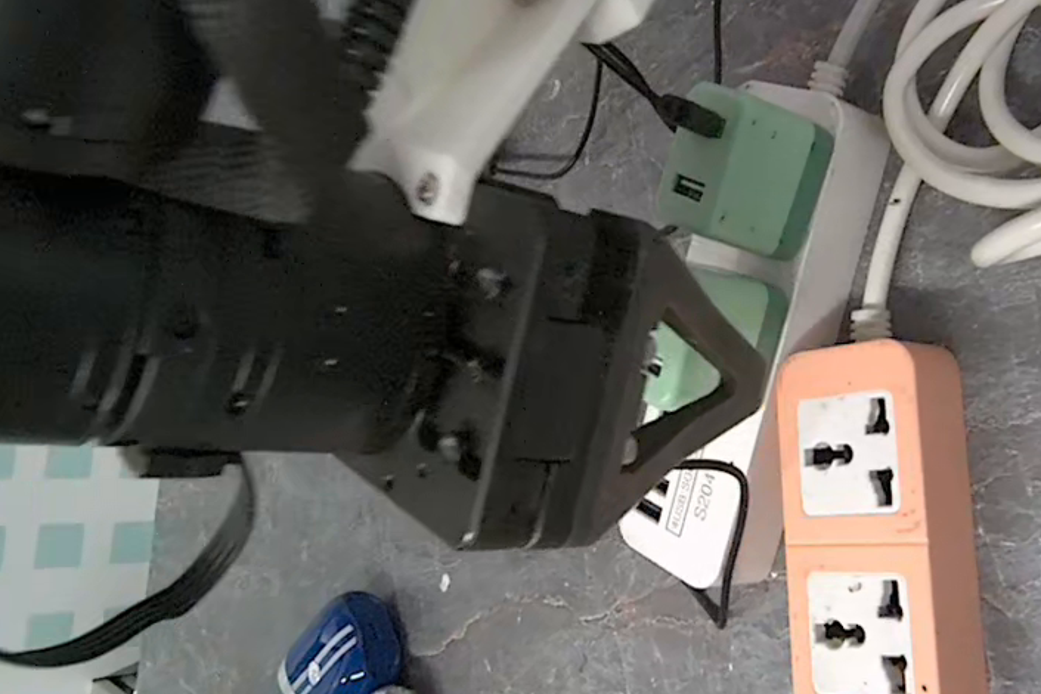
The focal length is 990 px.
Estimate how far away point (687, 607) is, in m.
0.375
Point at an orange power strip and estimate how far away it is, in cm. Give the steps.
Location: (889, 644)
Edges: (793, 657), (984, 643)
Size in the image = sqrt((984 - 793)^2 + (657 - 643)^2) = 192 px
Real size ≈ 5.6 cm
Distance from the camera = focal length * real size / size in the image = 990 * 5.6 / 192 = 28.9 cm
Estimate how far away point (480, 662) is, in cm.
45.1
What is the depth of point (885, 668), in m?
0.286
